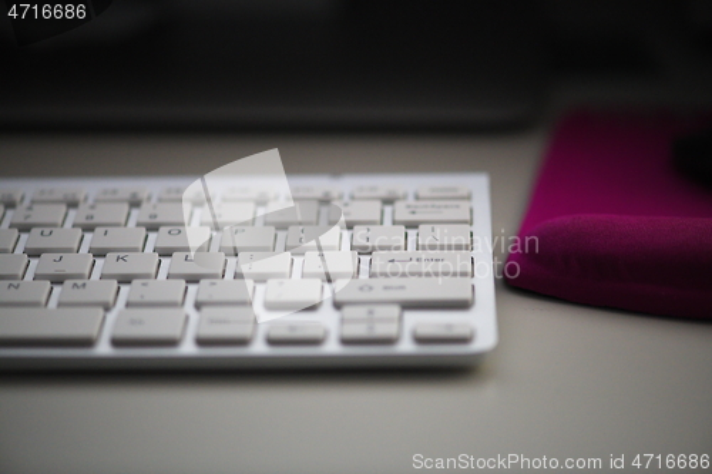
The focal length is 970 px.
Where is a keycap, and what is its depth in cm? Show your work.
Pixel: (406, 292)
Opposite edges: (335, 291), (473, 292)
Span in the image = sqrt((473 - 335)^2 + (292 - 291)^2) = 138 px
True span ≈ 3.8 cm
Depth = focal length * true span / span in the image = 970 * 3.8 / 138 = 26.7 cm
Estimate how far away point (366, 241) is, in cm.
28.7
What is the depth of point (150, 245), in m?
0.293
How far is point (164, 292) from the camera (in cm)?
27.1
